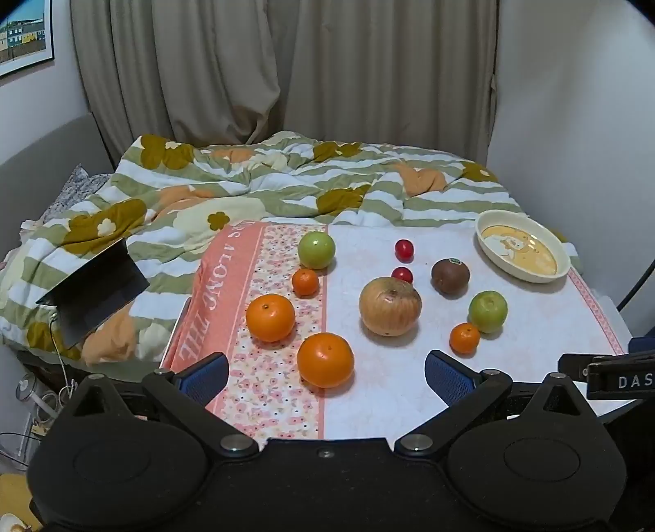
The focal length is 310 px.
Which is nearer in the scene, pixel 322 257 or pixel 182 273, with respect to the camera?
pixel 322 257

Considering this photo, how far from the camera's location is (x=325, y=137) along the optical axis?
1.51 m

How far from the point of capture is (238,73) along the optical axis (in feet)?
3.63

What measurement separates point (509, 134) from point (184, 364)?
155.5cm

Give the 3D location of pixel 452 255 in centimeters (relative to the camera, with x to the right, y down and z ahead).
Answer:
(20.7, -4.8, 47.8)

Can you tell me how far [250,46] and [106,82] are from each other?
817 millimetres

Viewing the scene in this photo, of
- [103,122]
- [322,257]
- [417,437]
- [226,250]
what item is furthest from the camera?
[103,122]

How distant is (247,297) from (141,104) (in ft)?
4.87

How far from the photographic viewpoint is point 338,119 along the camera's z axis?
4.707ft

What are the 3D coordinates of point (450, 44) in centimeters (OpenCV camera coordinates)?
(61.3, -120.5, 108.4)

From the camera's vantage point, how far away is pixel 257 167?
1.04 metres

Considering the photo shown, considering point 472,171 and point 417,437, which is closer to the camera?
point 417,437

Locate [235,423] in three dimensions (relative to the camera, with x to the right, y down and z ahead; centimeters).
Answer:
(-9.5, 14.2, 28.2)

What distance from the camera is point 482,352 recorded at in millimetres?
343

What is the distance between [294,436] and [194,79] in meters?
1.51

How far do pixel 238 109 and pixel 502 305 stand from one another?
1.41 metres

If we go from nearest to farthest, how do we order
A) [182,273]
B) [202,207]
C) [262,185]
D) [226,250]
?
[226,250] → [182,273] → [202,207] → [262,185]

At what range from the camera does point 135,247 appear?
80.0 centimetres

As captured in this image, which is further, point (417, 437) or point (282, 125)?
point (282, 125)

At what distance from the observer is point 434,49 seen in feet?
3.65

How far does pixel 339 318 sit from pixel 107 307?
64.8 cm

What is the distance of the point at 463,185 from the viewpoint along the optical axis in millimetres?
1057

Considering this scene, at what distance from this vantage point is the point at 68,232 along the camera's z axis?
0.70m
